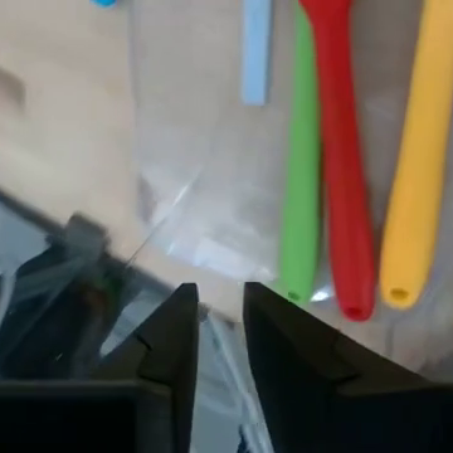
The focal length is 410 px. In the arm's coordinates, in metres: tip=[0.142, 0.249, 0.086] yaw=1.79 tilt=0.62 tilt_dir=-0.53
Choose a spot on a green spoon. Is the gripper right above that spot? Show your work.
Green spoon: at (301, 199)
Where the gripper would land: (297, 143)
Offset right in the image ≈ 0.008 m
Offset up in the image ≈ -0.025 m
Image right, in the arm's axes = (cos(yaw), sin(yaw)) = (cos(1.79), sin(1.79)) = (-0.217, 0.976)
Image up, in the arm's axes = (-sin(yaw), cos(yaw)) = (-0.976, -0.217)
Move = offset right × image right + offset up × image up = 0.008 × (-0.217, 0.976) + (-0.025) × (-0.976, -0.217) = (0.023, 0.013) m
New position = tip + move = (0.142, 0.249) + (0.023, 0.013) = (0.165, 0.262) m
Distance to move = √(0.023² + 0.013²) = 0.026 m
Lined up (within 0.02 m)? 0.026 ≥ 0.02, so no
